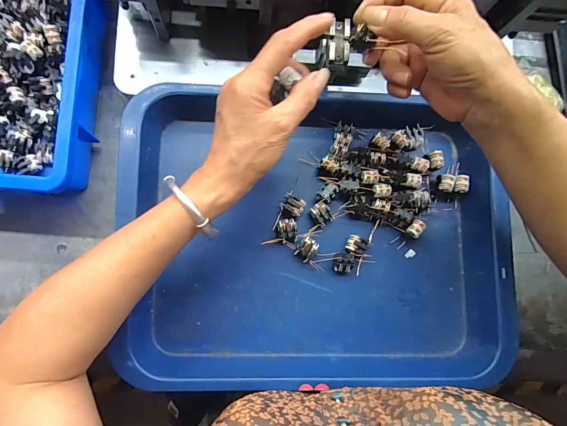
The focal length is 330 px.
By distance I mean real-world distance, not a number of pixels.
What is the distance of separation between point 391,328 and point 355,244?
0.322 ft

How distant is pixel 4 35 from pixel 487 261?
548mm

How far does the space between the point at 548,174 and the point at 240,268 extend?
271 millimetres

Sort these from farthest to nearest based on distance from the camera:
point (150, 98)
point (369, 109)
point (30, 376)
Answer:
point (369, 109) → point (150, 98) → point (30, 376)

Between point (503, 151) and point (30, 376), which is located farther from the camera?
point (503, 151)

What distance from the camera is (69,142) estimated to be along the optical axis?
30.1 cm

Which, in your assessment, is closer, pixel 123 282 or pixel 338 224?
pixel 123 282

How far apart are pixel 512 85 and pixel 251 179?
19.1 cm

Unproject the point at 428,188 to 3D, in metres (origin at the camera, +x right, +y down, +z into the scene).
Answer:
(0.158, -0.025, 0.374)

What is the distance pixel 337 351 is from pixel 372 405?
0.305 ft

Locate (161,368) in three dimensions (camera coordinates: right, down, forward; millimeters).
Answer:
(-116, 147, 298)

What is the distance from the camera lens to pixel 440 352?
35.6 centimetres

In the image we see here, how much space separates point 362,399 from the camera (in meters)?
0.262

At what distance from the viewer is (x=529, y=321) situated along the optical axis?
404 mm

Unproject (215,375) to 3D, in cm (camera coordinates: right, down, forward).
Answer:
(-6.5, 15.5, 30.3)

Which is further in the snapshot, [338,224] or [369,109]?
[369,109]

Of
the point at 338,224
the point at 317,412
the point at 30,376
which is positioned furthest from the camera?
the point at 338,224

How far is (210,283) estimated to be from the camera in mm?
338

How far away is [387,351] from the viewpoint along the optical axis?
0.348 metres

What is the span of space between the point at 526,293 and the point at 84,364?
47.5 cm

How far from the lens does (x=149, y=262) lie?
23.5 centimetres

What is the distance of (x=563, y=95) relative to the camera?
0.452m

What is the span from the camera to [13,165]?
1.145 feet
